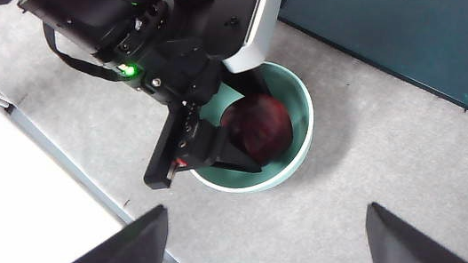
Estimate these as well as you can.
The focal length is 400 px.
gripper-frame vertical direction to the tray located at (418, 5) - up
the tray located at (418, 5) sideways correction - 149 mm right
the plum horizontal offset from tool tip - 8 mm left
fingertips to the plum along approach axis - 186 mm
